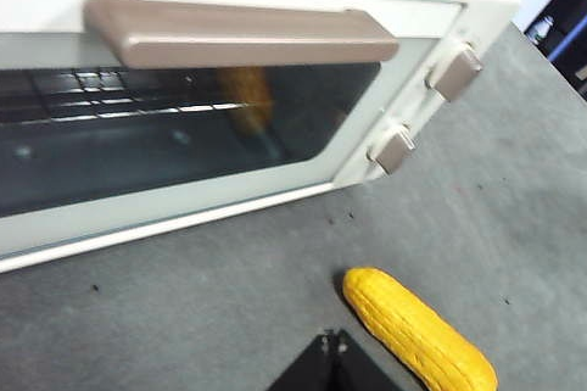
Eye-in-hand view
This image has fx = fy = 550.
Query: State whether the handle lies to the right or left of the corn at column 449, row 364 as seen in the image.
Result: left
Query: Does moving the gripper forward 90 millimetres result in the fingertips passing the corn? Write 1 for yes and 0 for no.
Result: 0
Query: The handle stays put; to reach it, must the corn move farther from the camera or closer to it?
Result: closer
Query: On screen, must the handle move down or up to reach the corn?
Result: down
